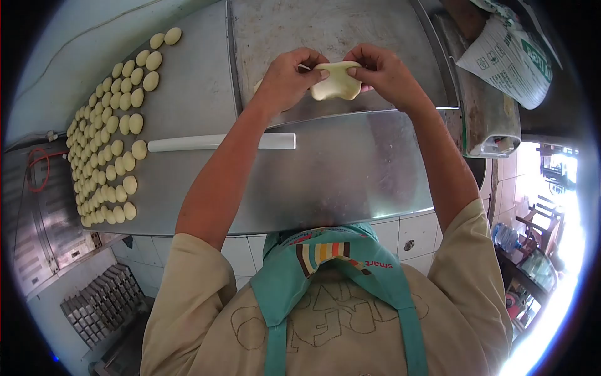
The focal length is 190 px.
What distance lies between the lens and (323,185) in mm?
417

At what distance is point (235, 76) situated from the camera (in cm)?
37.3

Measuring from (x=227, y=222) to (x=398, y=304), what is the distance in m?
0.264

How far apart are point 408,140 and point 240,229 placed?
0.454 m

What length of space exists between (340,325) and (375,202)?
0.982ft

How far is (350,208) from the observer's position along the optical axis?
42.0 centimetres

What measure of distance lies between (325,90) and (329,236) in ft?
0.863

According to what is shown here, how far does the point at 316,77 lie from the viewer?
0.263m

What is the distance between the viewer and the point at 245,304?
8.17 inches

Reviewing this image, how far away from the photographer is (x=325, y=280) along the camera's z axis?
0.895 ft

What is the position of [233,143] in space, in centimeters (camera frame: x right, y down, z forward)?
(-8.3, -5.5, 24.1)

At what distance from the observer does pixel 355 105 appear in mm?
412

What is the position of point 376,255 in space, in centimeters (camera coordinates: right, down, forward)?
(12.8, 11.3, 27.7)

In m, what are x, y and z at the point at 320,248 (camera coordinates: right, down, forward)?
(0.041, 0.109, 0.315)

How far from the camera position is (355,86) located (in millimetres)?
292

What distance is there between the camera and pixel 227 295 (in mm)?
253

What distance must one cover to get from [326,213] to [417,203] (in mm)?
232
